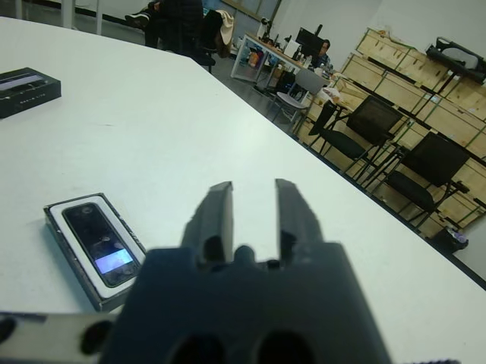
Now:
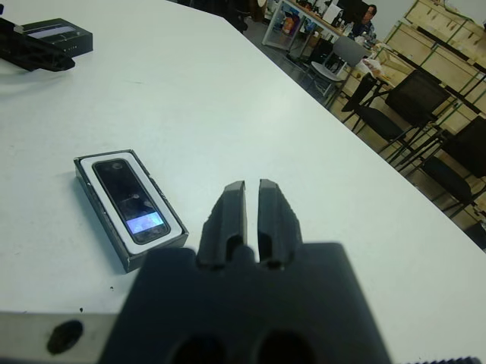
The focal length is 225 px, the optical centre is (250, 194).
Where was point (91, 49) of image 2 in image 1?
[59, 96]
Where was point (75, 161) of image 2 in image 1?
[45, 209]
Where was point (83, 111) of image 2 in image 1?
[52, 158]
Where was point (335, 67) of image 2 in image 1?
[299, 96]
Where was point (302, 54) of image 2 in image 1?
[268, 84]
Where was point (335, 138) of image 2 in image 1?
[300, 163]
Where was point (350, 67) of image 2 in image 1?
[312, 96]
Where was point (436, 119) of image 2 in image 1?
[393, 137]
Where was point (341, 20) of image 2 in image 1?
[300, 54]
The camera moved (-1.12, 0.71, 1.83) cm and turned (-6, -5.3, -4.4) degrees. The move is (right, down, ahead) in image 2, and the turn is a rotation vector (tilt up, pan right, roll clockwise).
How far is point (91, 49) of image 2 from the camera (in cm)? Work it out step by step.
Match in image 1: (59, 96)
Lens distortion: small
Without the rotation = (59, 96) rotated by (6, 5.3, 4.4) degrees = (92, 61)
Parallax in y = 61 - 49 = 12 px
Pixels from centre = 61 - 194 = -133 px
Depth = (focal length * move down - pixels from centre * move ahead) / parallax = (225 * 0.71 - (-133) * 1.83) / 12 = (159.75 - (-243.39)) / 12 = 403.14 / 12 = 33.6 cm
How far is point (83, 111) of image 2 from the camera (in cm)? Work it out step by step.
Match in image 1: (52, 158)
Lens distortion: small
Without the rotation = (52, 158) rotated by (6, 5.3, 4.4) degrees = (86, 123)
Parallax in y = 123 - 111 = 12 px
Pixels from centre = 123 - 194 = -71 px
Depth = (focal length * move down - pixels from centre * move ahead) / parallax = (225 * 0.71 - (-71) * 1.83) / 12 = (159.75 - (-129.93)) / 12 = 289.68 / 12 = 24.1 cm
